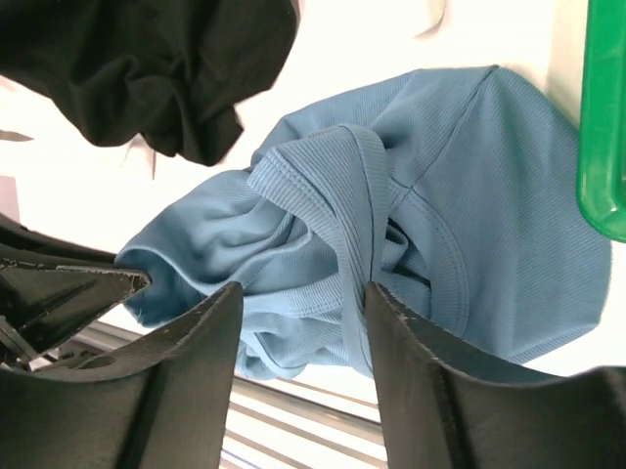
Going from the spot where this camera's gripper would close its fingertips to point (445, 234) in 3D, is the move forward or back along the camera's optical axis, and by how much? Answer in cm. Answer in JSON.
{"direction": "forward", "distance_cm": 2.6}

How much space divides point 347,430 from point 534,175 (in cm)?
21.7

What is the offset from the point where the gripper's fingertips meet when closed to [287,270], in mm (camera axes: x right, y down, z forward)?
(-13, 0, 94)

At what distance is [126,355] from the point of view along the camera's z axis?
0.260 feet

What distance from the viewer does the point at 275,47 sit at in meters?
0.280

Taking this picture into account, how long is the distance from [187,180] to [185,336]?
0.972ft

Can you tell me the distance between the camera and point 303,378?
0.304 m

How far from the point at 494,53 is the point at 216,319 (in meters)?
0.198

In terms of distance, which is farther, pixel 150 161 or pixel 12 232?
pixel 150 161

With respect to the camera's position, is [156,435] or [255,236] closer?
[156,435]

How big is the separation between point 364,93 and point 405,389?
193 mm

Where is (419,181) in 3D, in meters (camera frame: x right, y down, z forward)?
(0.050, -0.026, 0.179)

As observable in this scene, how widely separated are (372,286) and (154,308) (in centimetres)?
20.4

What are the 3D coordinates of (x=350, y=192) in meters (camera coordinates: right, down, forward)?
(0.015, -0.017, 0.149)

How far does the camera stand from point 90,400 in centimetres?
4.6

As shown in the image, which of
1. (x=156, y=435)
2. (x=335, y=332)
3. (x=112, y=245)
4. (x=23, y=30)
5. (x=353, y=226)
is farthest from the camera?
(x=112, y=245)

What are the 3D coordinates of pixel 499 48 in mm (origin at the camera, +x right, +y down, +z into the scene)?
(99, -101, 201)

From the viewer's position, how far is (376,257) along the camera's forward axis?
0.153 metres

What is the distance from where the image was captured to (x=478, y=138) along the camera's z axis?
187 mm

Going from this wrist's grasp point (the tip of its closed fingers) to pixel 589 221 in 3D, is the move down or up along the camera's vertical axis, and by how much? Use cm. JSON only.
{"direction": "up", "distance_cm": 2.6}

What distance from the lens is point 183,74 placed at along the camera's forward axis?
0.318m

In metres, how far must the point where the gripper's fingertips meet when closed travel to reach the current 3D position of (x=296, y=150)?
0.054

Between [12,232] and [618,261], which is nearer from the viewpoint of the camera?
[618,261]

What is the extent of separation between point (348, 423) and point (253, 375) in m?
0.087

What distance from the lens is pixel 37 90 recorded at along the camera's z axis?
0.360 metres

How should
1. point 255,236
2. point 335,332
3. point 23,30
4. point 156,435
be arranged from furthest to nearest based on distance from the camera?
point 23,30, point 255,236, point 335,332, point 156,435

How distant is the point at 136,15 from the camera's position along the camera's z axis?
348 millimetres
